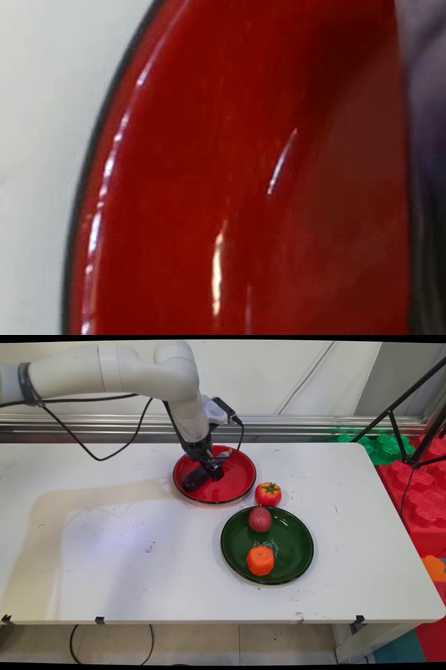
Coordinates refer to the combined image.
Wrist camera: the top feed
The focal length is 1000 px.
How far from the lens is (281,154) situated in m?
0.239

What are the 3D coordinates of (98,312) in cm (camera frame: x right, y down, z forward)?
(-2.7, 3.2, 22.4)

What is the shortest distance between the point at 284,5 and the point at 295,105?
0.076 feet

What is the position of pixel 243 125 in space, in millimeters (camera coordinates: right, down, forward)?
(5, -10, 237)

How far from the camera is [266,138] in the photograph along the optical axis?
23.8cm

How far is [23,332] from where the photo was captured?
0.848 feet

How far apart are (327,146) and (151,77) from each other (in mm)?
44

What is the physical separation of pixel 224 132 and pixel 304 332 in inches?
2.00

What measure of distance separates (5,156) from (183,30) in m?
0.067

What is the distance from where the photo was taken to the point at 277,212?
239 mm

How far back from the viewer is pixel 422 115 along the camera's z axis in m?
0.206

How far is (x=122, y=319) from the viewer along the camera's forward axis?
0.744 feet

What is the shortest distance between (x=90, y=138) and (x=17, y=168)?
0.024m

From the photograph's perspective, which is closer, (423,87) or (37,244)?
(423,87)

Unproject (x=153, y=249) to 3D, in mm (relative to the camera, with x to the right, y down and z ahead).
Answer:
(-16, 19, 233)

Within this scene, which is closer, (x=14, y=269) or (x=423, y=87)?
(x=423, y=87)

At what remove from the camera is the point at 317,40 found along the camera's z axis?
9.21 inches

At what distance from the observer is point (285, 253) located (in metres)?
0.238

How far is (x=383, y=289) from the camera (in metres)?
0.229
